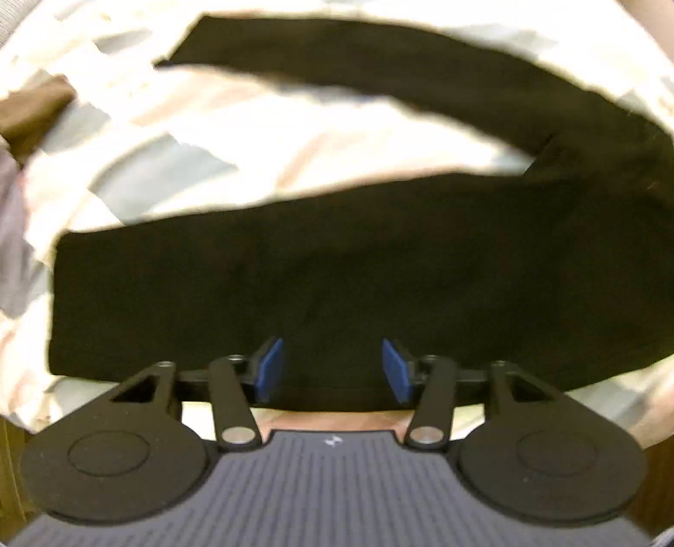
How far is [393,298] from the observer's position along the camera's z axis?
23.3 centimetres

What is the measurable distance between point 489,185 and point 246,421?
0.257 m

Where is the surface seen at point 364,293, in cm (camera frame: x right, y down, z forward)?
(2.0, 1.5, 23.4)

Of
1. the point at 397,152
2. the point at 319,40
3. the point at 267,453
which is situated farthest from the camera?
the point at 319,40

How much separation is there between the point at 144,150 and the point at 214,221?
0.587 ft

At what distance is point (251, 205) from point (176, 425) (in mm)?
222

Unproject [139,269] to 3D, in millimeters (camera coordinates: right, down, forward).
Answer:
(-182, -3, 259)

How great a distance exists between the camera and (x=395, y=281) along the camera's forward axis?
234 mm

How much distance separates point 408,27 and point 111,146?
1.453 feet

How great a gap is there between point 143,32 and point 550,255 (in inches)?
30.87

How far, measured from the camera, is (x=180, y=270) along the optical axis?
255 mm

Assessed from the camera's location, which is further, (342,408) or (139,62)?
(139,62)

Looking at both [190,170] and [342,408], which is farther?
[190,170]

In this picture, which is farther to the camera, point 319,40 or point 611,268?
point 319,40

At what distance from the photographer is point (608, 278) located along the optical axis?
8.57 inches

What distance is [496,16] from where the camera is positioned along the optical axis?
34.6cm

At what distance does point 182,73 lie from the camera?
1.201ft

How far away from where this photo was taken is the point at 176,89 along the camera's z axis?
1.171 feet

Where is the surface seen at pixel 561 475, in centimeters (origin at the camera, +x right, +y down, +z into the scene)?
(4.3, 3.9, 4.1)

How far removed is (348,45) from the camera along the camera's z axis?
0.344 m

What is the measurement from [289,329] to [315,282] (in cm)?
3.9

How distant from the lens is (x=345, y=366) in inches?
8.83

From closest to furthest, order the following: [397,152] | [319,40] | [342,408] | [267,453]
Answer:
1. [267,453]
2. [342,408]
3. [397,152]
4. [319,40]
